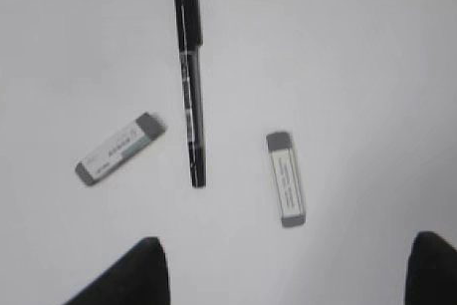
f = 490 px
- Give me the depth of the black pen at (187, 2).
- 311 mm
- side-to-side offset of the black pen at (187, 2) from fingertips
- left by 60 mm
- How far does the grey-and-white eraser at (280, 142) sit to either side of the jaws?
- left by 3 mm
- Ignoring left-right and up-down, how far ahead of the fingers along the tool axis is the grey-and-white eraser at (280, 142)?
- 194 mm
- To point directly at the black pen at (187, 2), which way does the arm need to shift in the wrist camera view, upward or downward?
- up
